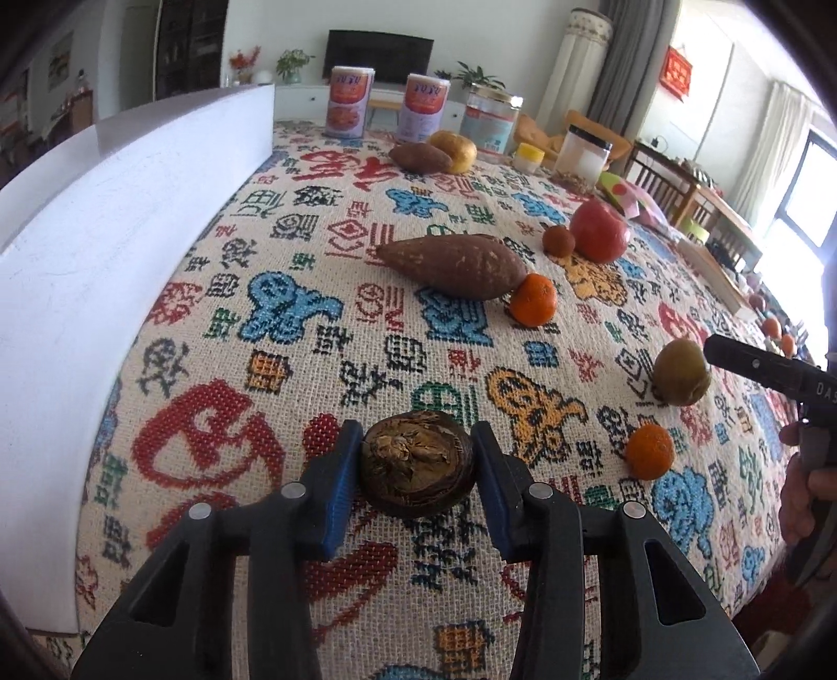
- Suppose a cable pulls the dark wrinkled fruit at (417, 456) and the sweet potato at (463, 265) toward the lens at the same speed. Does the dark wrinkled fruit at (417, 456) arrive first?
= yes
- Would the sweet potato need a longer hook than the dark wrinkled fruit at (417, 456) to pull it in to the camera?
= yes
